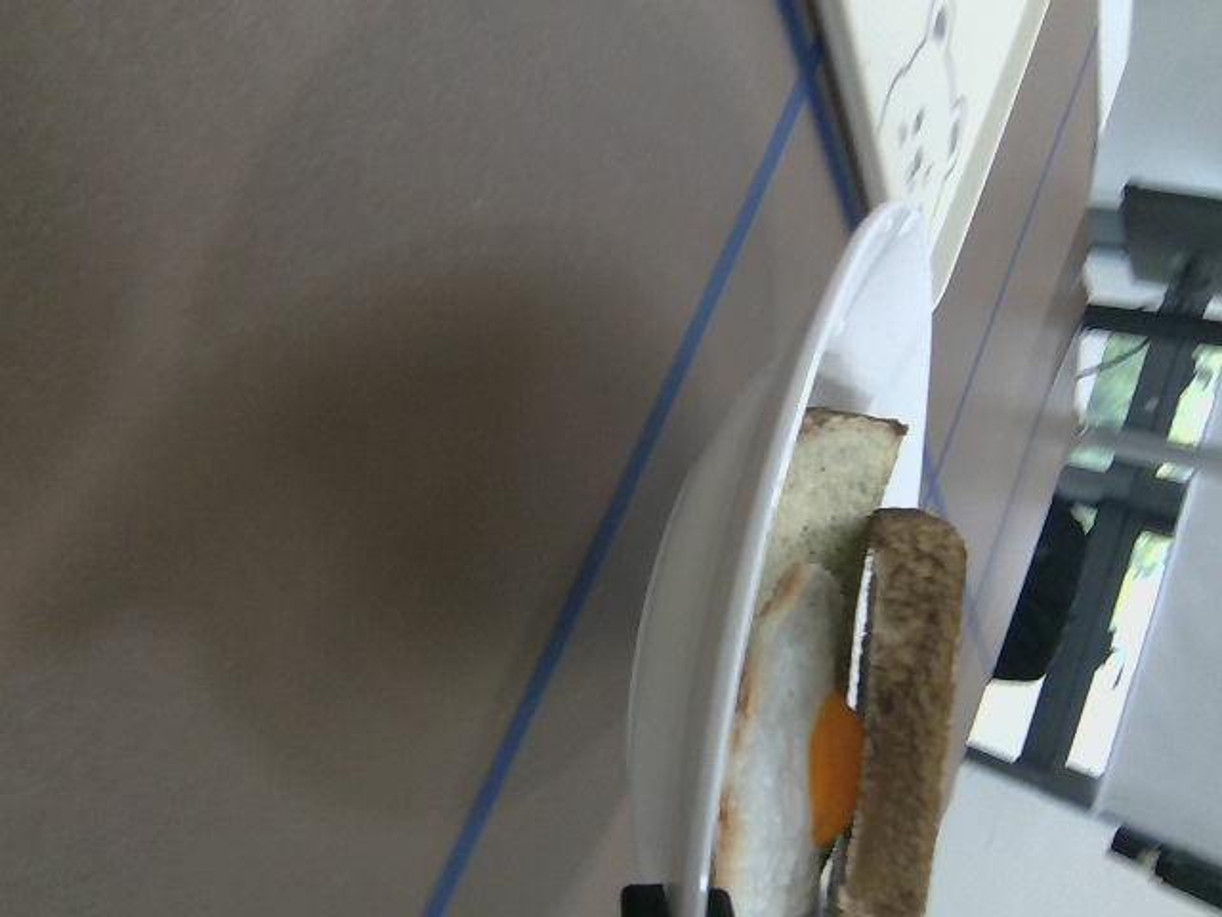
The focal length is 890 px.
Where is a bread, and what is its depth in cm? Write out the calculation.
Position in the image: (919, 554)
Endpoints: (863, 711), (949, 719)
Size in the image = √((949 − 863)² + (719 − 711)²) = 86 px
Actual size ≈ 1.5 cm
Distance = focal length × actual size ÷ size in the image = 890 × 1.5 ÷ 86 = 15.5 cm
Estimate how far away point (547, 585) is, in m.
0.240
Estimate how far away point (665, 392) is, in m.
0.270
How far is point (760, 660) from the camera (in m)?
0.163
